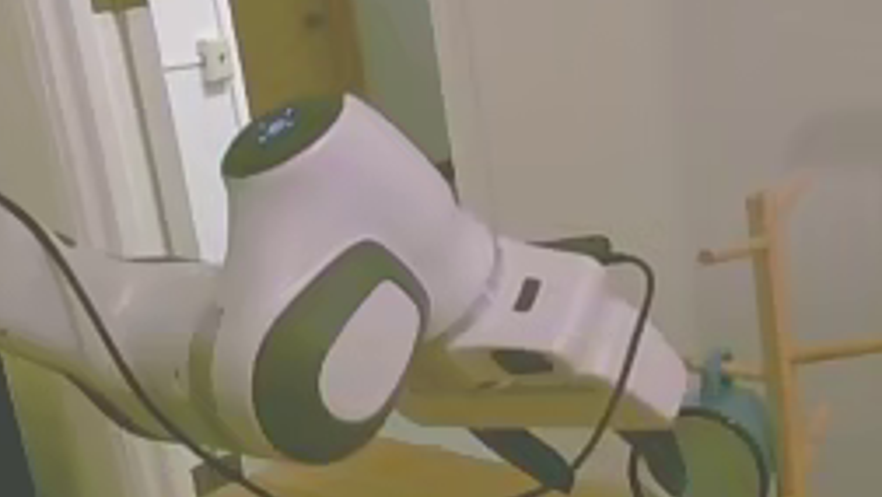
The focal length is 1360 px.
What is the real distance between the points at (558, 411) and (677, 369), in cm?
7.7
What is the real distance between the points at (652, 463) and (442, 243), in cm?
21.4
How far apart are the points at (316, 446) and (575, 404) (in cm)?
18.1
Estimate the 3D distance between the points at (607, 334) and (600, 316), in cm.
1.1
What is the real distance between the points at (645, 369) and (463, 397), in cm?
13.0
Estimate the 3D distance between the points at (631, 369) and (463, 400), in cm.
13.2
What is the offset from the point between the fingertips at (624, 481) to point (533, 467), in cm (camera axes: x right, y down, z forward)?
-5.9, -0.9, -0.1
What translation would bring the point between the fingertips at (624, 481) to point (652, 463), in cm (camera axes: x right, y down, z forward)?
1.3, -2.0, -6.3
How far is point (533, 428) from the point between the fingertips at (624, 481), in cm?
6.8
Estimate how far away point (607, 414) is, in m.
0.766
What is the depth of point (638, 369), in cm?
72.9
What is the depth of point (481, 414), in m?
0.821
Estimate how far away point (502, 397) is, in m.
0.792
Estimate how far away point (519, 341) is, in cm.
70.7
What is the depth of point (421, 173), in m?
0.686
